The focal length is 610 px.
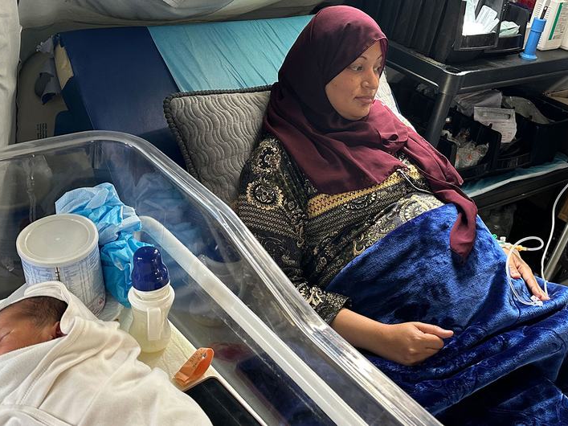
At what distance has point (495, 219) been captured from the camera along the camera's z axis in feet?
7.93

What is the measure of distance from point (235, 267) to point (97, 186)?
1.04 ft

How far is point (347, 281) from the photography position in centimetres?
126

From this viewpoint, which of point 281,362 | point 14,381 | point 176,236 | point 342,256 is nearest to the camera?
point 14,381

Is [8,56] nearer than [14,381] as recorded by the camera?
No

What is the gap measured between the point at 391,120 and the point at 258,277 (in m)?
0.70

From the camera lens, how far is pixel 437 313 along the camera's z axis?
1224 millimetres

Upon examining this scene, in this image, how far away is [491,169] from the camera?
211 cm

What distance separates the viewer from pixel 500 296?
124 centimetres

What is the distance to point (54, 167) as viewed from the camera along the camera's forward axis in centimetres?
109

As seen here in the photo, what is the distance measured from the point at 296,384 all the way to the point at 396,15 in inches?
55.8

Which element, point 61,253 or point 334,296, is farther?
point 334,296

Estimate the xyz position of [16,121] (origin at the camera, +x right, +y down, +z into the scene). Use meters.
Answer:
(-0.66, -0.23, 1.48)

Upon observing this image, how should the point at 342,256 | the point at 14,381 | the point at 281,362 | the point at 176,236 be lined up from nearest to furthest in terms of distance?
the point at 14,381
the point at 281,362
the point at 176,236
the point at 342,256

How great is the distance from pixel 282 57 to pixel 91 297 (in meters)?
0.96

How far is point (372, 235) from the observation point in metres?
1.30

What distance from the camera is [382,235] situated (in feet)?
4.25

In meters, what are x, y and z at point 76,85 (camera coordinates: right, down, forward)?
(-0.47, -0.29, 1.35)

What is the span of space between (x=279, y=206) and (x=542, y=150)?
1402mm

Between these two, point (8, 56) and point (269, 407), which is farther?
point (8, 56)

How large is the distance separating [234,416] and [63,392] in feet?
0.80

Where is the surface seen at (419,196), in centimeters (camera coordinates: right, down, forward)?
(30, -4, 140)

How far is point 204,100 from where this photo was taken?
1351 mm
